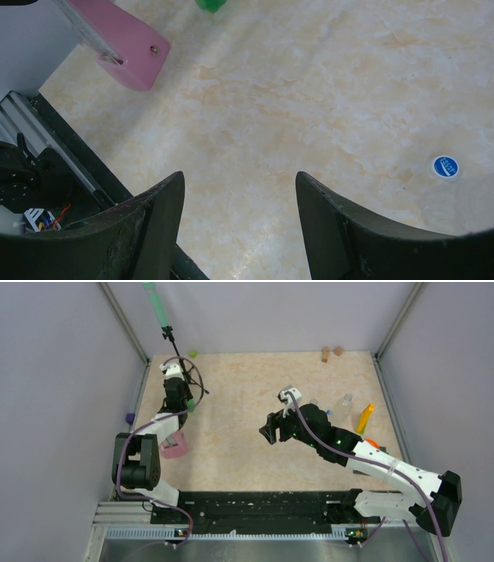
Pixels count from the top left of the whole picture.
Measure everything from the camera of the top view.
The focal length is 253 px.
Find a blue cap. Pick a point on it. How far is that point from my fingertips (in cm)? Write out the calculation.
Where the fingertips would meet: at (240, 176), depth ≈ 14.9 cm
Blue cap: at (446, 166), depth ≈ 30.6 cm
Forward = object depth − fingertip depth = 30.6 − 14.9 = 15.7 cm
Right of the fingertips ≈ 24.9 cm
Down from the fingertips ≈ 1.1 cm
Distance = √(forward² + right² + down²) = √(15.7² + 24.9² + 1.1²) = 29.5 cm
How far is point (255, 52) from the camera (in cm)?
43.9
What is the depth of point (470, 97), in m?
0.335
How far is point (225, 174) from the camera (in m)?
0.391
